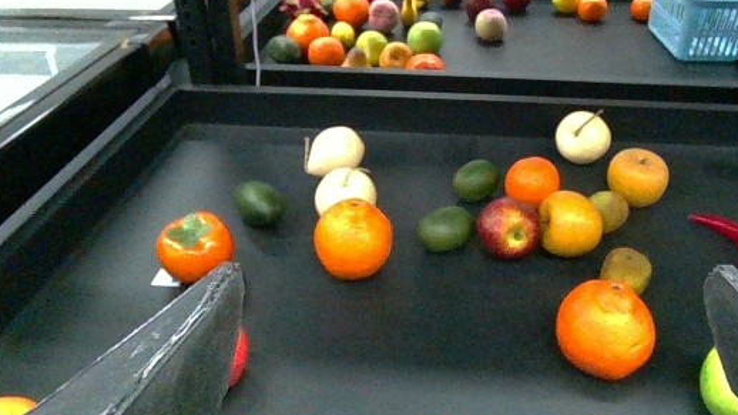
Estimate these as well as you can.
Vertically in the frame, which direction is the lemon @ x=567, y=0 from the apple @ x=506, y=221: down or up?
up
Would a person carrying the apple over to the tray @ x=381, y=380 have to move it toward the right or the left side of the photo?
left
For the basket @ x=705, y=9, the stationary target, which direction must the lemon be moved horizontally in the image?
right
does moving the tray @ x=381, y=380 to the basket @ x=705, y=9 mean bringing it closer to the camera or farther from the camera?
farther
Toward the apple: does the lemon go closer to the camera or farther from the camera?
closer
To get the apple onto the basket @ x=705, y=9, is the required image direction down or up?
up
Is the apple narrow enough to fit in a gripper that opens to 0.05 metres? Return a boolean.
False
